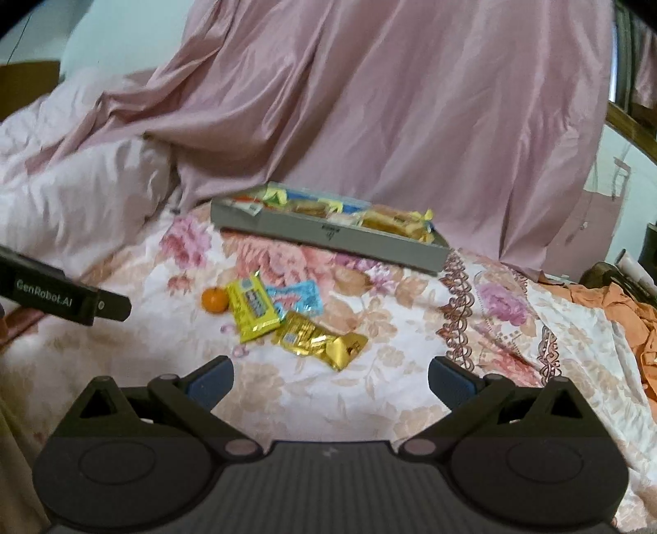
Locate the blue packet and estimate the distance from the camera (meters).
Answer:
(296, 297), 0.399 meters

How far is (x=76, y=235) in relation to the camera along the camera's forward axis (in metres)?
0.30

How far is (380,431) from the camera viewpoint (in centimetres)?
26.3

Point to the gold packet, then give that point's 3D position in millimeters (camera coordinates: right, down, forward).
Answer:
(318, 339), at (-15, 63, 352)

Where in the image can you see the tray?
(329, 238)

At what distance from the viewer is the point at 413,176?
64.1cm

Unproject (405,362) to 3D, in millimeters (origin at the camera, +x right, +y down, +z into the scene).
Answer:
(88, 92, 350)

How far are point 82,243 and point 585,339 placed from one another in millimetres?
854

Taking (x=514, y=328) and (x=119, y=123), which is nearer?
(x=514, y=328)

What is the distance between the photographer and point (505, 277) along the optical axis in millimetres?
461

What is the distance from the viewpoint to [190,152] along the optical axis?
485 mm

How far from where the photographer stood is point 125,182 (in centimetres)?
36.8

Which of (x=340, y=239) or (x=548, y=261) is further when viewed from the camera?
(x=548, y=261)

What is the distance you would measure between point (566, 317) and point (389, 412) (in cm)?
45.4

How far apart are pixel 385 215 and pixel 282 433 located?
341 millimetres

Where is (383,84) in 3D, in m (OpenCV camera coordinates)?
(0.120, -0.466, 0.582)

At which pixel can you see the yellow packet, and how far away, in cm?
(251,308), 36.3 cm

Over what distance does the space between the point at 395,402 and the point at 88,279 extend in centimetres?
43.9

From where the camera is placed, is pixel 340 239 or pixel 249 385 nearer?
pixel 249 385

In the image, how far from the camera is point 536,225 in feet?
2.08

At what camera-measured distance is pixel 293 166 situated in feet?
2.20
